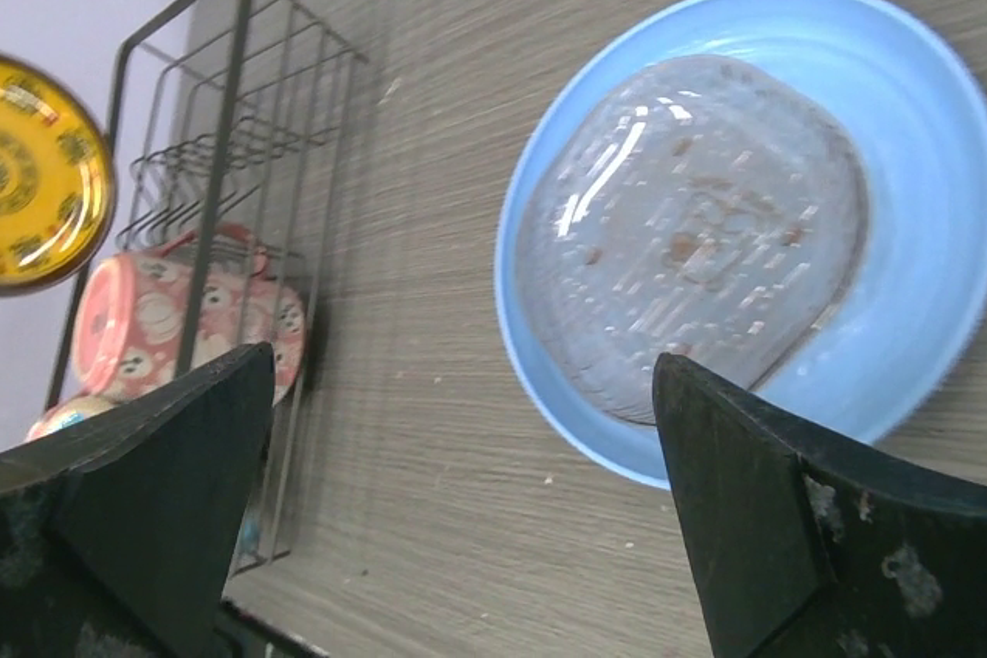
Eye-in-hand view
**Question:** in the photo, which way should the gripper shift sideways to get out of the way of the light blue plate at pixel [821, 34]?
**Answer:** left

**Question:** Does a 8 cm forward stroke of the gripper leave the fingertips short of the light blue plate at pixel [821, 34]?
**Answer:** Yep

